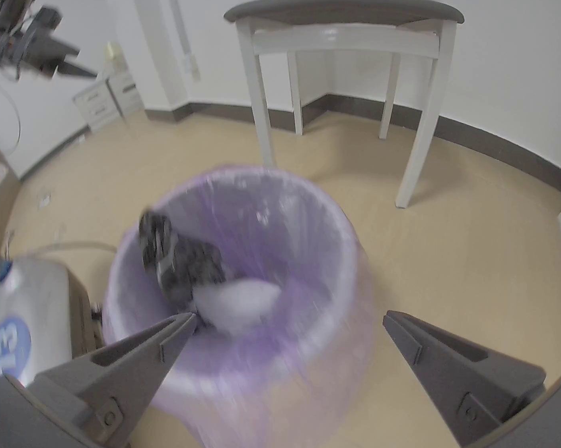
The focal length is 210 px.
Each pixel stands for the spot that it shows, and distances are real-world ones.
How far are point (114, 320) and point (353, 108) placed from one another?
1.030 m

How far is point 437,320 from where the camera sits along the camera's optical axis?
29.8 centimetres

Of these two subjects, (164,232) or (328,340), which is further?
(164,232)

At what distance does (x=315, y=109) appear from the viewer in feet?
2.730

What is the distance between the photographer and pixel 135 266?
0.605ft

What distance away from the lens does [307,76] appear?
701mm

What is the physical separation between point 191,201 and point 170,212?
0.097ft

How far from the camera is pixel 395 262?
15.23 inches

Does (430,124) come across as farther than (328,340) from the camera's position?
Yes

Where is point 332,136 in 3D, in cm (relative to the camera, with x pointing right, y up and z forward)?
(20.1, 34.1, 74.4)

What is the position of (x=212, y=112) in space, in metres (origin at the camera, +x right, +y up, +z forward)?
(-0.385, 0.621, 1.031)

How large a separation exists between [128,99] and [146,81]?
1.120m

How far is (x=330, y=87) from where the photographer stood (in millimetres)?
823

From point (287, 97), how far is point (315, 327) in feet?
2.592

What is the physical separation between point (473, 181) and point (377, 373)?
0.635 meters

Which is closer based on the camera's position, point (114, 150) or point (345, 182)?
point (345, 182)

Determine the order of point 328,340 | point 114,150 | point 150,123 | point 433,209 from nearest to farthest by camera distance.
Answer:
point 328,340 → point 433,209 → point 114,150 → point 150,123

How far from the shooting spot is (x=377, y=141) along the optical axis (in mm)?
685

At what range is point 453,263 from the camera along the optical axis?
35.7cm

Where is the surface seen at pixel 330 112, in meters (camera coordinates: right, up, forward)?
(0.242, 0.537, 0.898)

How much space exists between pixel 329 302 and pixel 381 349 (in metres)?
0.262

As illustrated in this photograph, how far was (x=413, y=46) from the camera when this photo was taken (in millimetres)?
217

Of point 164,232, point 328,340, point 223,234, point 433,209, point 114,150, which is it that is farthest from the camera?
point 114,150
